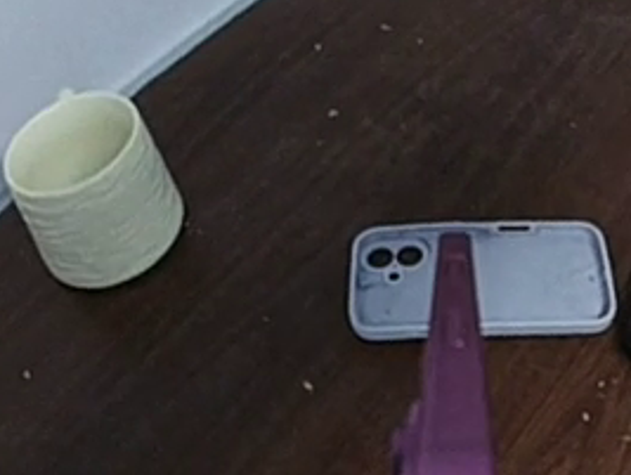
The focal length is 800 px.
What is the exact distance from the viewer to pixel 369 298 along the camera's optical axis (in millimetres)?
461

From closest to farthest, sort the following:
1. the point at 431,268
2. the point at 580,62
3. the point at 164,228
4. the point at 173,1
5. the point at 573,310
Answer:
1. the point at 573,310
2. the point at 431,268
3. the point at 164,228
4. the point at 580,62
5. the point at 173,1

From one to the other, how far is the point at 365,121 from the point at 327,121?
0.03 meters

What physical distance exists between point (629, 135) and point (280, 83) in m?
0.27

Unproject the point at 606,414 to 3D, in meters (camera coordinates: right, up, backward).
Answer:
(0.152, -0.093, -0.391)

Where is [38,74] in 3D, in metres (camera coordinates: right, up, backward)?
(-0.217, 0.126, -0.590)

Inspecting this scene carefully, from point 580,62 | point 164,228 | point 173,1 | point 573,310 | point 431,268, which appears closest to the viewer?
point 573,310

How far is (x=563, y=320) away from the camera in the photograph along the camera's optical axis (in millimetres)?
429

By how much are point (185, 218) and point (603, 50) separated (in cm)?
34.5

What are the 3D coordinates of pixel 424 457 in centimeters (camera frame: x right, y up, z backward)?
(1.0, -2.0, -7.1)

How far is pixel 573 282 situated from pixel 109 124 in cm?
30.4

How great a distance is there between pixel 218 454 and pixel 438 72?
13.23 inches

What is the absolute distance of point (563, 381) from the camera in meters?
0.41

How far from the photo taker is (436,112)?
0.56 meters

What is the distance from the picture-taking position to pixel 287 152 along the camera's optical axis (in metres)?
0.56

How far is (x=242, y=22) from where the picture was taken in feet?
2.24

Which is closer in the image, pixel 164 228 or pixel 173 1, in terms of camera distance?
pixel 164 228

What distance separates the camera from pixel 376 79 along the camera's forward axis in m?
0.60

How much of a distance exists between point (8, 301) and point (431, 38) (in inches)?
14.84

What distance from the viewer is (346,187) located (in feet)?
1.73

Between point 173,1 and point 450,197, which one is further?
point 173,1

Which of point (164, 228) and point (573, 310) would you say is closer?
point (573, 310)

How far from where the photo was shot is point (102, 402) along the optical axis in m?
0.45
